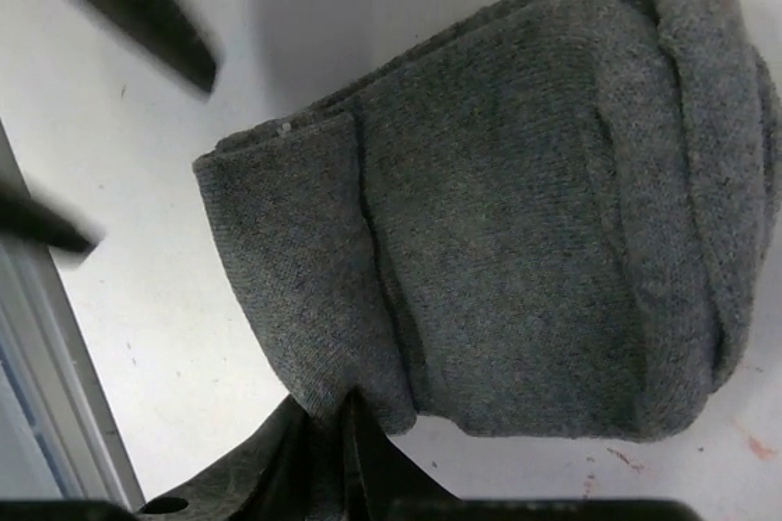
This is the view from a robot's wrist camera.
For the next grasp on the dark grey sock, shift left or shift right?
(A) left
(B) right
(B)
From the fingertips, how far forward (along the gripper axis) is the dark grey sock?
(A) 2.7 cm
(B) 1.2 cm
(B)
